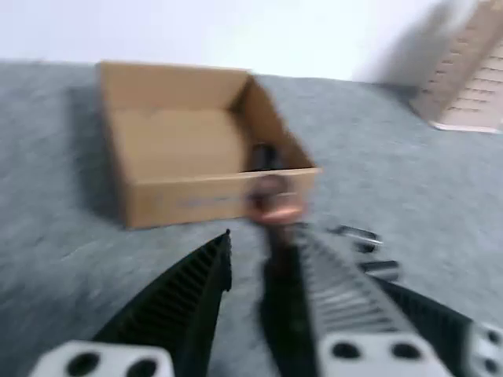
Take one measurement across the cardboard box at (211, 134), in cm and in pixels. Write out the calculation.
True span: about 15.9 cm
Edges: (110, 146), (284, 126)
Span in pixels = sqrt((284 - 110)^2 + (146 - 126)^2) = 175 px
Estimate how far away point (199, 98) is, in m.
0.379
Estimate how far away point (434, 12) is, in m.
0.512
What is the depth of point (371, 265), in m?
0.291
